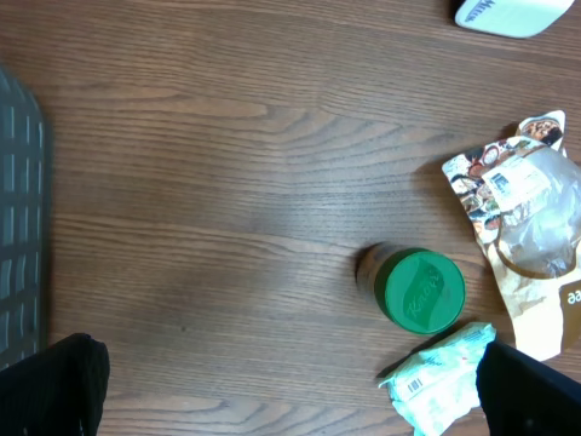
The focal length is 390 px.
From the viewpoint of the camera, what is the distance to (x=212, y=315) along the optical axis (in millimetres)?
371

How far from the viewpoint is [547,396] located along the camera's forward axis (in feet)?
0.23

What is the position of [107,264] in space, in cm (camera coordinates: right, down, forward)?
(-16.9, 4.3, 36.2)

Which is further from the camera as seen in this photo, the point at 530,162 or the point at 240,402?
the point at 240,402

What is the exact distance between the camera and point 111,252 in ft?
1.19

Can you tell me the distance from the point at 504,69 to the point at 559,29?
7.4 cm

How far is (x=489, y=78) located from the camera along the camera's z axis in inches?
15.42

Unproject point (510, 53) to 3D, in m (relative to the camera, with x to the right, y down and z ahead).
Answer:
(0.221, -0.165, 0.393)

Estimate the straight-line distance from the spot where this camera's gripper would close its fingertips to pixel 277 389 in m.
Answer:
0.31

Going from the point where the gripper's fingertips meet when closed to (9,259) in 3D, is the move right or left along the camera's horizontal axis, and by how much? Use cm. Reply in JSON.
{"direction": "left", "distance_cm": 19.1}

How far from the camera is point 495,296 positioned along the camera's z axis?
0.40 metres

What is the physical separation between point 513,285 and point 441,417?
14.4 centimetres

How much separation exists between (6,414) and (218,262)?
306 mm

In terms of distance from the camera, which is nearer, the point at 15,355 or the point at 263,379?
the point at 15,355

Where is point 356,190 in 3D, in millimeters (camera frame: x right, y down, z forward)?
(64, -26, 381)

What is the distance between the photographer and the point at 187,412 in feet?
1.22

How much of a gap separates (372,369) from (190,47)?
354mm

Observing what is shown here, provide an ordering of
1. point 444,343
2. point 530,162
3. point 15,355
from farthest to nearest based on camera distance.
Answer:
point 444,343
point 530,162
point 15,355

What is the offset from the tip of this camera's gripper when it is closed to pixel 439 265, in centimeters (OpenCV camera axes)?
(11.6, 0.3, 20.8)

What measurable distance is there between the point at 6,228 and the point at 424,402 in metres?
0.38

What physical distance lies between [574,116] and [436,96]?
0.490ft

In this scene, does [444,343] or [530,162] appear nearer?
[530,162]

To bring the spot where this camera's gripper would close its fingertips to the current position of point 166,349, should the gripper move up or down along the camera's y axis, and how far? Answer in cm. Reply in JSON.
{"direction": "down", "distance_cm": 9.0}

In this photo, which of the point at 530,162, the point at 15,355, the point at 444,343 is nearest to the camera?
the point at 15,355

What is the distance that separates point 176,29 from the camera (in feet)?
1.19

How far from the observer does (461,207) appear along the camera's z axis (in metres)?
0.39

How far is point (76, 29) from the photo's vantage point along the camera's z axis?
1.165 feet
